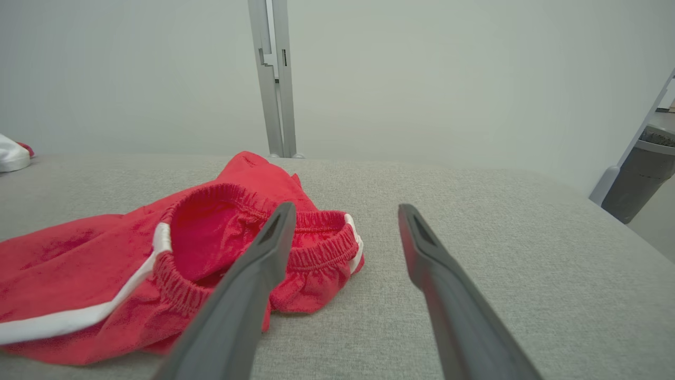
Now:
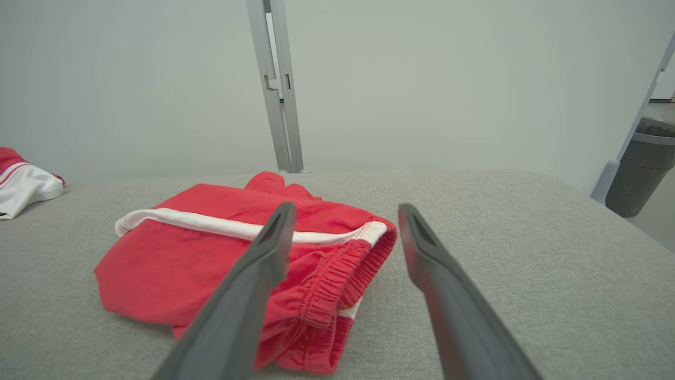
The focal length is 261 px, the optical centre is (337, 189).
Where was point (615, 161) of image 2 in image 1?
[615, 167]
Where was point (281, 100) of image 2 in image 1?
[277, 80]
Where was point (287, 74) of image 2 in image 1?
[283, 49]
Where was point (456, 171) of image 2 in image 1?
[459, 167]
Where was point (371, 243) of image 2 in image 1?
moved
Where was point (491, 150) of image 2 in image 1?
[492, 147]
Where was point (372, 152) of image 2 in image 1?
[369, 140]
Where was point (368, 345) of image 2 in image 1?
[357, 366]
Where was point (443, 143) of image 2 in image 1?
[444, 136]
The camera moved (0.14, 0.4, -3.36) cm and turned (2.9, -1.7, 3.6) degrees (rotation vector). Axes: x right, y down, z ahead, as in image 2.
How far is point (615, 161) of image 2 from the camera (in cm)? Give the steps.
Same point in image 1: (615, 167)
Lens distortion: too large to triangulate
Depth by eye ≈ 74.8 cm
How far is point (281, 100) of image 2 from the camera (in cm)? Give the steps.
Same point in image 1: (277, 80)
Lens distortion: small
With the camera's turn undone = (277, 80) rotated by (-2.9, 1.7, -3.6) degrees = (280, 99)
Disparity in x = 280 - 281 = -1 px, too small to triangulate
Depth by eye ≈ 68.6 cm
